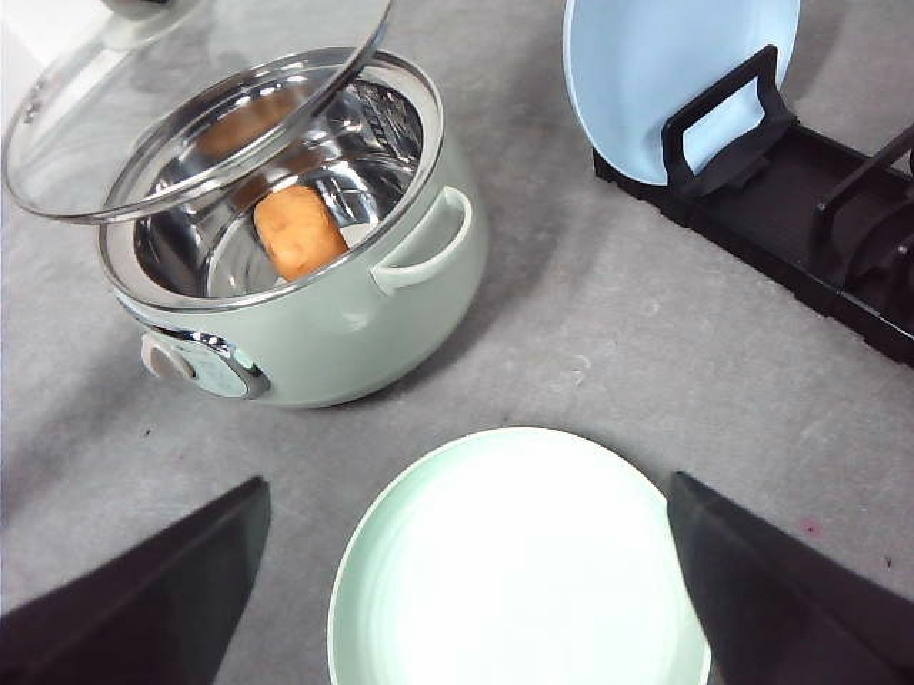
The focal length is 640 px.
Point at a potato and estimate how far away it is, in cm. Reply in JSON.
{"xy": [302, 233], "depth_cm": 43.4}
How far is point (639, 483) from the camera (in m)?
0.36
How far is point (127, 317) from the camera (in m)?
0.57
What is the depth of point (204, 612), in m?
0.10
